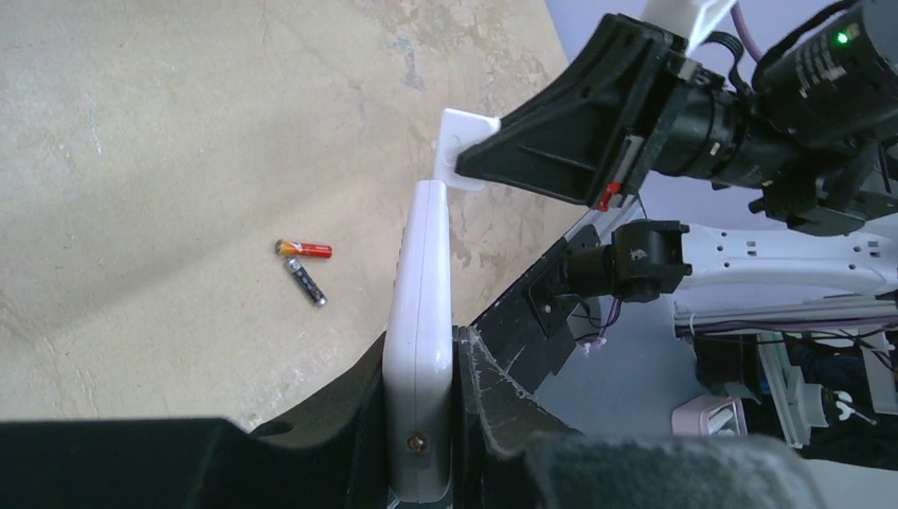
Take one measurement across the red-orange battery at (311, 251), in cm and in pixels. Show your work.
Physical span ≈ 4.3 cm
Endpoints: (275, 246), (332, 254)
Apparent span = √((332 − 275)² + (254 − 246)²) = 58 px
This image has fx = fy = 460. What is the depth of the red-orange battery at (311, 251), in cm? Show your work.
Depth = focal length × physical span ÷ apparent span = 460 × 4.3 ÷ 58 = 34.1 cm
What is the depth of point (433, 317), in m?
0.113
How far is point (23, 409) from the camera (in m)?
0.231
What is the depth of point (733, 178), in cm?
28.8
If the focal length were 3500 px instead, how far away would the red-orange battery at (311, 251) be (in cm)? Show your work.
Depth = focal length × physical span ÷ apparent span = 3500 × 4.3 ÷ 58 = 259.5 cm
